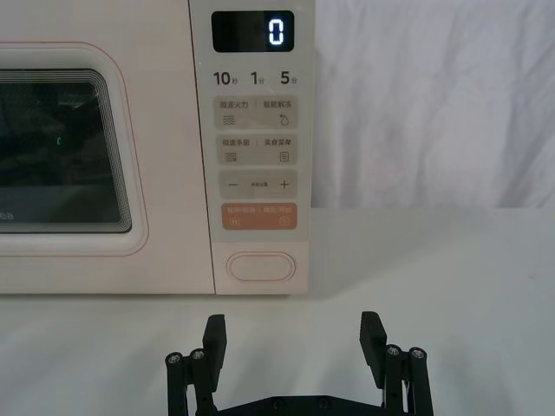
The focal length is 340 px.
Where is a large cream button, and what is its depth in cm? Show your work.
Location: (261, 266)
Opposite edges: (227, 267), (295, 267)
Size in the image = 295 - 227 = 68 px
True size ≈ 5.7 cm
Depth = focal length * true size / size in the image = 340 * 5.7 / 68 = 28.5 cm
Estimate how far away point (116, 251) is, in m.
0.283
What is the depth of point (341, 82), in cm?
51.3
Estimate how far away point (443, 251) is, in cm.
39.1
